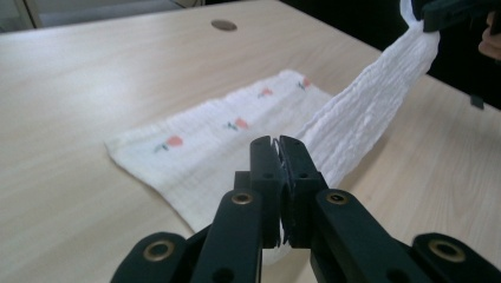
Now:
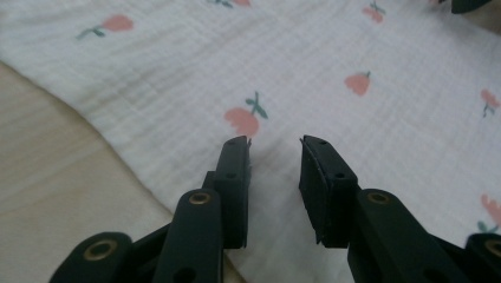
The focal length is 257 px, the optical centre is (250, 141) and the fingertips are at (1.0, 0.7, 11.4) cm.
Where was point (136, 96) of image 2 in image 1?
[188, 184]
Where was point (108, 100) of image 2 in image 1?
[174, 187]
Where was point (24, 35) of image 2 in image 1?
[128, 150]
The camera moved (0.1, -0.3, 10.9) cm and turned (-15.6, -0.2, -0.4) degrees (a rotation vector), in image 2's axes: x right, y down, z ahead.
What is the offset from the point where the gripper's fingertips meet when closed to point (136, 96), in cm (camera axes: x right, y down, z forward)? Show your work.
Same point in image 1: (188, 184)
Lens distortion: small
Corrected for the turn = (188, 184) rotated by (15.6, 0.2, 0.4) degrees = (189, 113)
Disparity in x = 189 − 136 = 53 px
Pixels from centre = 189 − 250 = -61 px
Depth = (focal length × move right − pixels from centre × move ahead) ÷ disparity = (257 × 0.1 − (-61) × 10.9) ÷ 53 = (25.7 − (-664.9)) ÷ 53 = 690.6 ÷ 53 = 13.0 cm
Right of the camera = (x − centre x) × depth ÷ focal length = (136 − 250) × 13.0 ÷ 257 = -5.8 cm
Down from the camera = (y − centre y) × depth ÷ focal length = (96 − 141) × 13.0 ÷ 257 = -2.3 cm
From the fingertips = (right, down, depth) − fingertips = (-5.8, -2.3, 13.0) − (1.0, 0.7, 11.4) = (-6.8, -3.0, 1.6) cm
Between the fingers? no
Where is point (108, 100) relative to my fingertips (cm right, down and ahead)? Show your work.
Same point in image 1: (174, 187)
Lens distortion: small
Corrected for the turn = (174, 187) rotated by (15.6, 0.2, 0.4) degrees = (176, 116)
Disparity in x = 176 − 108 = 68 px
Pixels from centre = 176 − 250 = -74 px
Depth = (focal length × move right − pixels from centre × move ahead) ÷ disparity = (257 × 0.1 − (-74) × 10.9) ÷ 68 = (25.7 − (-806.6)) ÷ 68 = 832.3 ÷ 68 = 12.2 cm
Right of the camera = (x − centre x) × depth ÷ focal length = (108 − 250) × 12.2 ÷ 257 = -6.7 cm
Down from the camera = (y − centre y) × depth ÷ focal length = (100 − 141) × 12.2 ÷ 257 = -1.9 cm
From the fingertips = (right, down, depth) − fingertips = (-6.7, -1.9, 12.2) − (1.0, 0.7, 11.4) = (-7.7, -2.6, 0.8) cm
Between the fingers? no
